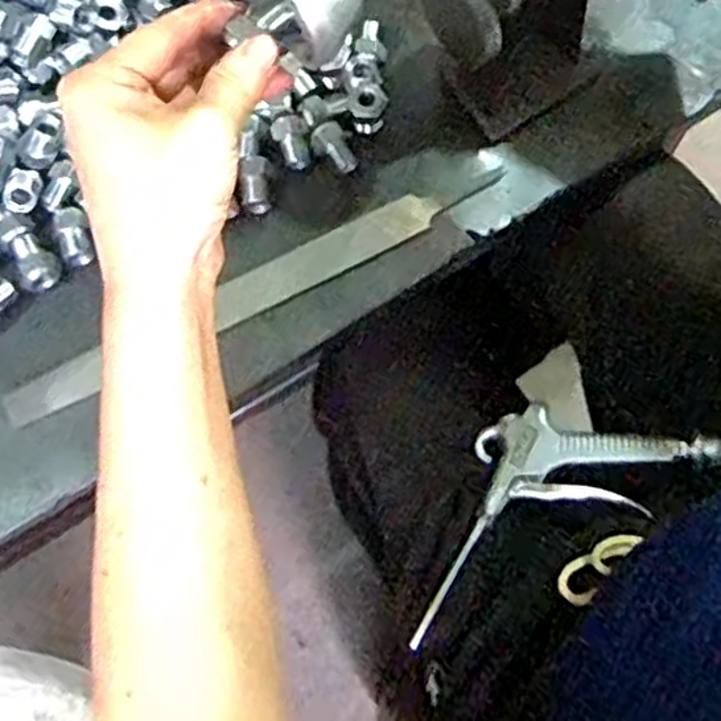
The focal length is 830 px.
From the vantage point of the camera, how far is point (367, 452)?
62.9cm

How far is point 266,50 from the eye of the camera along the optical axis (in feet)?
1.03

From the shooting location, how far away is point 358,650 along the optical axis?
1.00 m

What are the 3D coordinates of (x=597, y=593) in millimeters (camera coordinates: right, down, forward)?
(138, 129, 526)

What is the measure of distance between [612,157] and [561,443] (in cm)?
18.8

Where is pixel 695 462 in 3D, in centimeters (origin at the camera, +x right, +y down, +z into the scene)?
(20.2, 5.5, 53.1)

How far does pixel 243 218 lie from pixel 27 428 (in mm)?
163

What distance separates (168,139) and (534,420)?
1.159ft

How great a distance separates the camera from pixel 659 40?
50.2cm

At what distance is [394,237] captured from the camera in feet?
1.52

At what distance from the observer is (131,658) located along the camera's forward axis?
0.30m

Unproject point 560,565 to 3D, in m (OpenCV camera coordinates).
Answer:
(0.119, 0.116, 0.536)

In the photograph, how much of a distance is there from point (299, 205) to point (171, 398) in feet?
0.68

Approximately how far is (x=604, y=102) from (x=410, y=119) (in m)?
0.12

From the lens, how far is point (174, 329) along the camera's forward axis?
0.971 feet

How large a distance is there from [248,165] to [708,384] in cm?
32.0

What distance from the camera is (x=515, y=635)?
1.744 ft

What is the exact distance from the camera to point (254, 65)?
1.021ft
